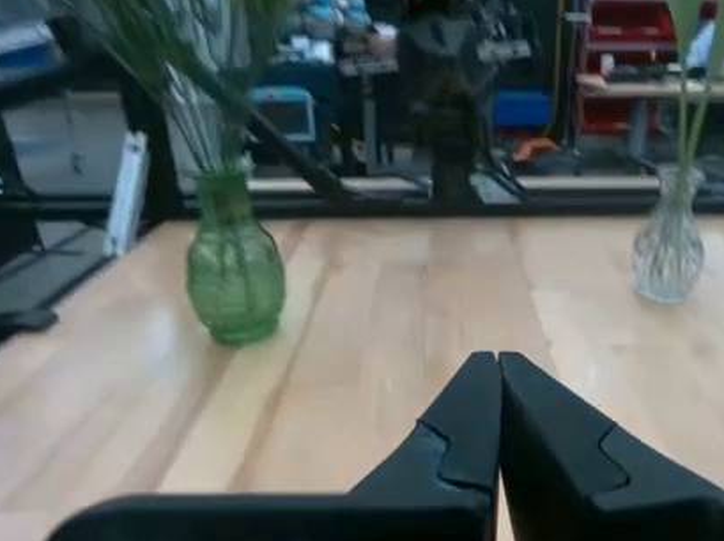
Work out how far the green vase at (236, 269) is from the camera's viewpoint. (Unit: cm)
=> 41.1 cm
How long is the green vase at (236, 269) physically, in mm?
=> 128 mm
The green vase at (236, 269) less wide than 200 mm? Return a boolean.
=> True
